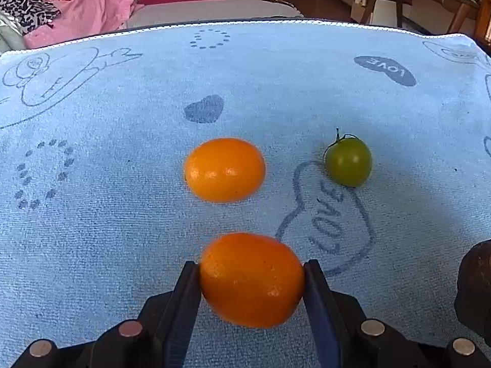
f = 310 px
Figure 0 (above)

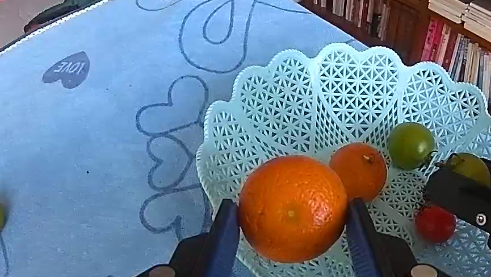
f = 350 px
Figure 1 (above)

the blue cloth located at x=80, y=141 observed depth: 26.9 cm
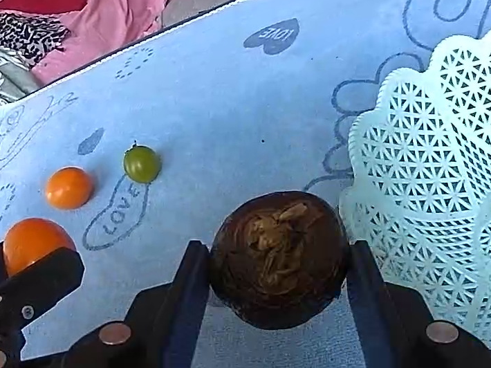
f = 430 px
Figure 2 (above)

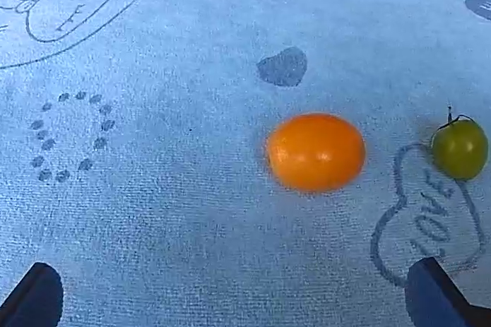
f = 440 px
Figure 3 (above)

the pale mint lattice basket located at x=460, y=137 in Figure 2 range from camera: 21.0 cm
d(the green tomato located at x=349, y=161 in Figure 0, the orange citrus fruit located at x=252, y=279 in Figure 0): 10.4 cm
